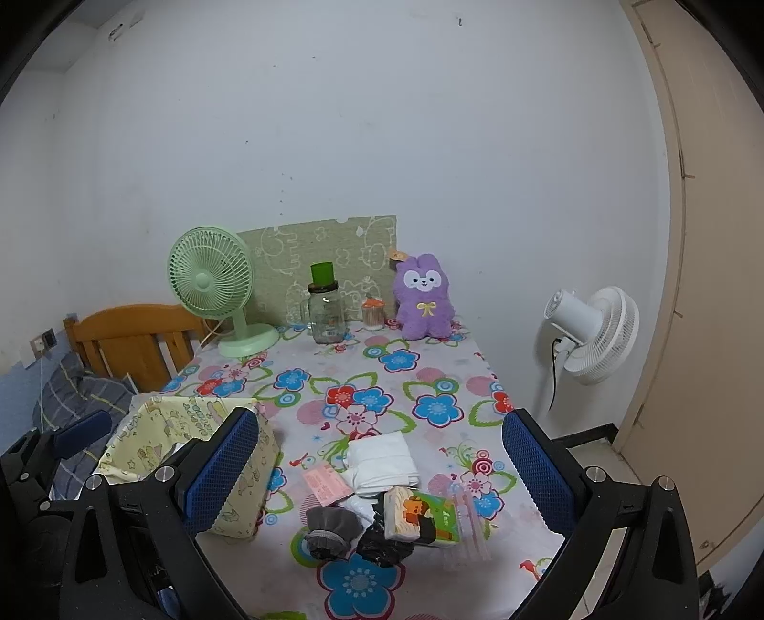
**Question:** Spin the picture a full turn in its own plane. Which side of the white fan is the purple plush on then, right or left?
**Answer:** Left.

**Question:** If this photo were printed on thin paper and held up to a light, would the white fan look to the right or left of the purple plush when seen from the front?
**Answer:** Right.

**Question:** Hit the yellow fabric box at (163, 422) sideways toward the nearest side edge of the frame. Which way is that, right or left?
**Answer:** Left.

